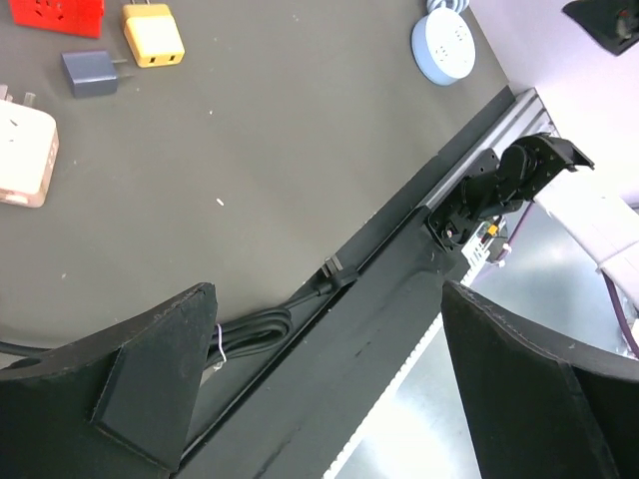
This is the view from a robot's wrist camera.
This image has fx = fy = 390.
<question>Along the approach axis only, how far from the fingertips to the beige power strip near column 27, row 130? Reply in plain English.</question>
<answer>Along where the gripper points, the separation between its tips and the beige power strip near column 27, row 130 is 0.138 m.</answer>
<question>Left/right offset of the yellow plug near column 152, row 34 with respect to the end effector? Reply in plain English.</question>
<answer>Taken left-right from the claw, the yellow plug near column 152, row 34 is located 0.155 m to the left.</answer>
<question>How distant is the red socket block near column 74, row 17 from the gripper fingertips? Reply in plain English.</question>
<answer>The red socket block near column 74, row 17 is located 0.327 m from the end effector's fingertips.</answer>
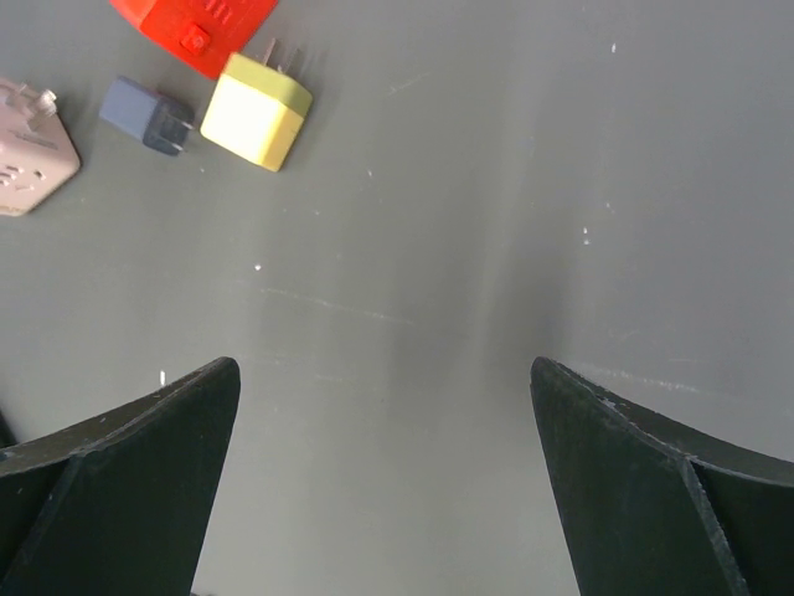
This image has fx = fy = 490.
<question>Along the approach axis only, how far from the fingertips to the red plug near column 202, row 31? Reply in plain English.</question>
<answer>Along where the gripper points, the separation between its tips and the red plug near column 202, row 31 is 0.180 m.</answer>
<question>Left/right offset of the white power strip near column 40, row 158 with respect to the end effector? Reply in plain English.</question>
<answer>Taken left-right from the claw, the white power strip near column 40, row 158 is located 0.199 m to the left.</answer>
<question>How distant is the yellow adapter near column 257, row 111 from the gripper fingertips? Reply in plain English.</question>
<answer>The yellow adapter near column 257, row 111 is located 0.159 m from the end effector's fingertips.</answer>
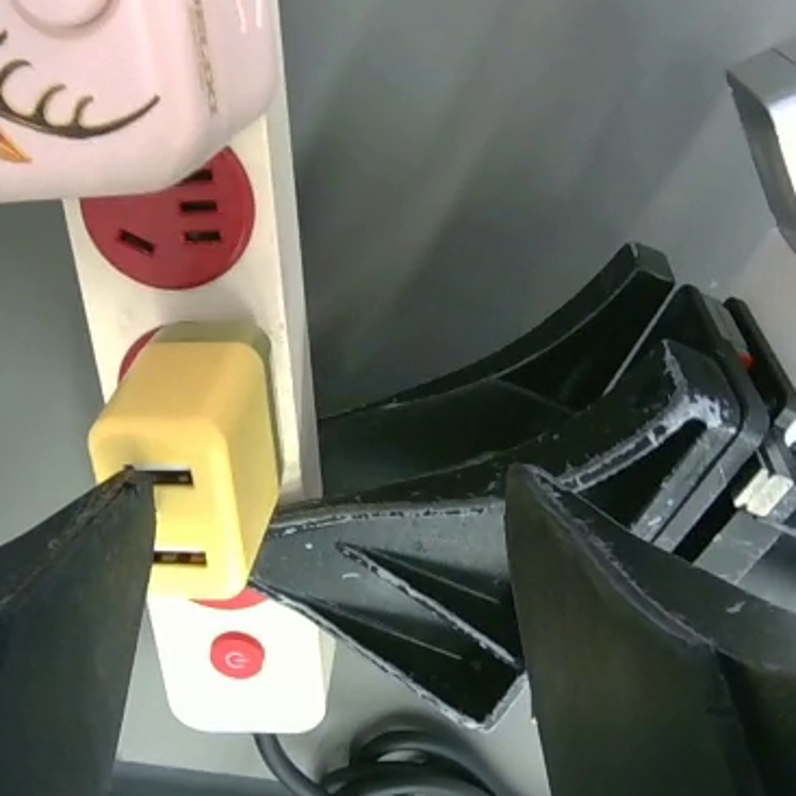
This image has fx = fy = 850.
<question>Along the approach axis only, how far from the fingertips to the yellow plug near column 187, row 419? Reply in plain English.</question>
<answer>Along where the gripper points, the separation between its tips and the yellow plug near column 187, row 419 is 0.009 m.</answer>
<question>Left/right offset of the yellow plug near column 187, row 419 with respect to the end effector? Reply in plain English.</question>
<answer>Taken left-right from the claw, the yellow plug near column 187, row 419 is located 0.024 m to the left.</answer>
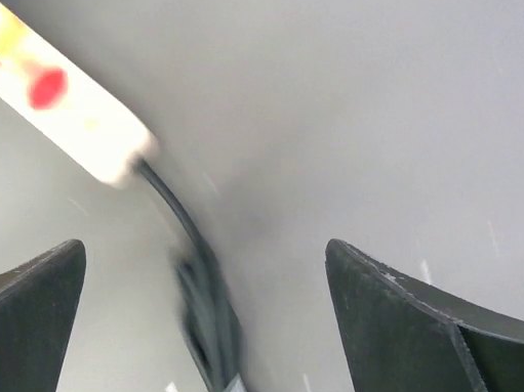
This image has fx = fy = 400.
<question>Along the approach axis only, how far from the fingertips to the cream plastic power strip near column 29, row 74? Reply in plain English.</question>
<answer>Along where the gripper points, the separation between its tips and the cream plastic power strip near column 29, row 74 is 0.146 m.</answer>
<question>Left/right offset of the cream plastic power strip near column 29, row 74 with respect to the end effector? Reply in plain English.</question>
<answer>Taken left-right from the claw, the cream plastic power strip near column 29, row 74 is located 0.116 m to the left.</answer>
